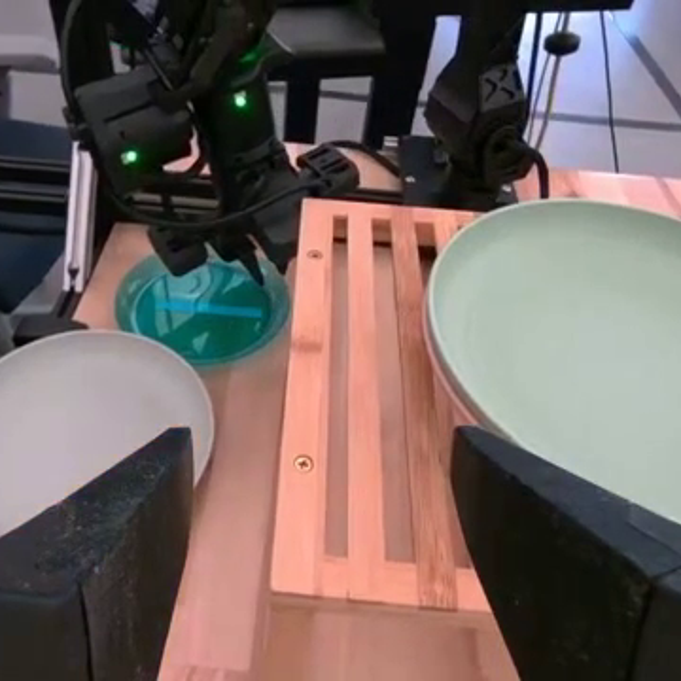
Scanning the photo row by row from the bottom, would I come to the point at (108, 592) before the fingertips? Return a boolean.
true
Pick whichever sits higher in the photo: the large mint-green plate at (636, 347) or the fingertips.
the large mint-green plate at (636, 347)
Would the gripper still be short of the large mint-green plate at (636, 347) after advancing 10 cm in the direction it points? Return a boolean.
true
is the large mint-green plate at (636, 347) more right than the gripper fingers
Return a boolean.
true
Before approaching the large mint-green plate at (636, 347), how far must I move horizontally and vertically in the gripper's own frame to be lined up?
right 16.2 cm, down 4.6 cm
